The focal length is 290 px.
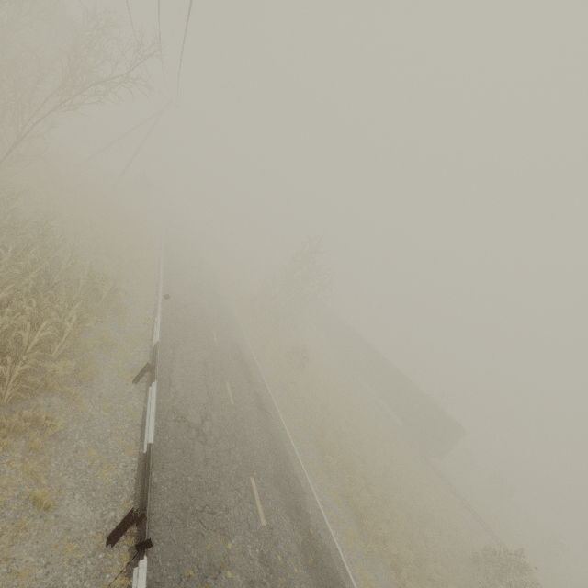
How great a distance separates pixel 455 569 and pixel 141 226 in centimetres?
3380

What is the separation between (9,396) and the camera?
657cm

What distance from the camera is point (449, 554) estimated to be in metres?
16.0

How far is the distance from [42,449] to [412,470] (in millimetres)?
25833

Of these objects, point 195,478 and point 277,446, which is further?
point 277,446

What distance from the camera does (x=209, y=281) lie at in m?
28.6

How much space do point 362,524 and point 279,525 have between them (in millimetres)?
5901

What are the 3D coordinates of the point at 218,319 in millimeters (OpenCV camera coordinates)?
(-5450, 1817, 21141)

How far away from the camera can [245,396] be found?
47.3 ft

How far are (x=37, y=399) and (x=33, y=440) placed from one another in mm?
1212

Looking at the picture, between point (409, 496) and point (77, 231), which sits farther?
point (409, 496)

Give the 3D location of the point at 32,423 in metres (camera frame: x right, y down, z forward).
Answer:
(-5.95, 2.94, 6.69)

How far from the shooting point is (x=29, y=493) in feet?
18.2

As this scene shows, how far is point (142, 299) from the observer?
51.4ft

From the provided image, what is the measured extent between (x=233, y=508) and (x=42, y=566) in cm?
449

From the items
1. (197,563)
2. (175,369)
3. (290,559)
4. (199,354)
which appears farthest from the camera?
(199,354)

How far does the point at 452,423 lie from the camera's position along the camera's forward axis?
28516 millimetres

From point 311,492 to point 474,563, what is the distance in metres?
13.3

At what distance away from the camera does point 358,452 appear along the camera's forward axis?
18.8 m

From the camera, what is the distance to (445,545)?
17062 mm

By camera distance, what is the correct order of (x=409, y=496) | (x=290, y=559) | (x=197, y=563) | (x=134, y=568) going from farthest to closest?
(x=409, y=496)
(x=290, y=559)
(x=197, y=563)
(x=134, y=568)

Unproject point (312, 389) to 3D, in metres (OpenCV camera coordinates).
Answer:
(1.47, 7.42, 22.95)
